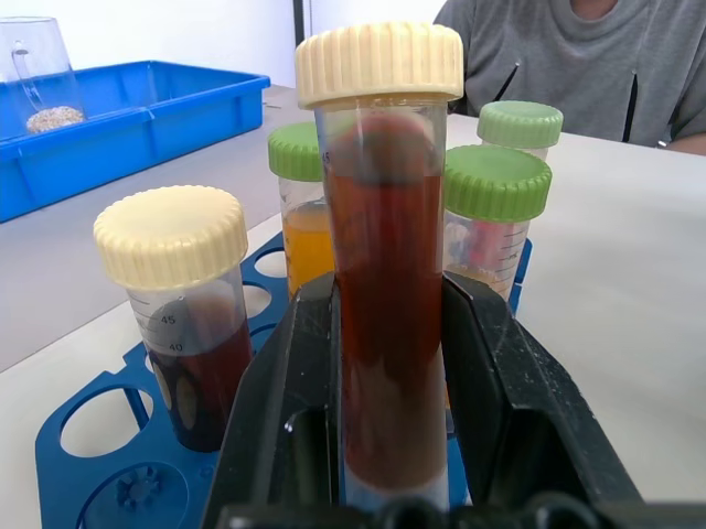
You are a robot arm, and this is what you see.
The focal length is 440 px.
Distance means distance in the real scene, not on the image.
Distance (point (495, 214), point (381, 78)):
67 mm
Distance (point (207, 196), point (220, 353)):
41 mm
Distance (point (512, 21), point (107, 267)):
849 mm
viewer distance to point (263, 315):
177 mm
